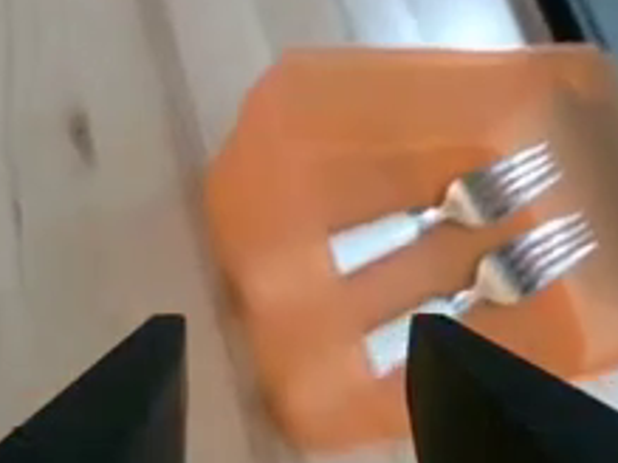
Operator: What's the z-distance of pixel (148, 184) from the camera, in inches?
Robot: Pixel (148, 184) sits about 12.9 inches away.
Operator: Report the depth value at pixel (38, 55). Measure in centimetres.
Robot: It's roughly 32.4 centimetres from the lens.
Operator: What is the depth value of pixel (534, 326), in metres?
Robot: It's 0.397 metres away.
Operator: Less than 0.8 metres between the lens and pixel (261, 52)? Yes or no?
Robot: yes
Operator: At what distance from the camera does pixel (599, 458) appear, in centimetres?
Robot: The depth is 7.4 centimetres.
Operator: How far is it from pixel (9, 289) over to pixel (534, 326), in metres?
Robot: Looks like 0.222 metres.
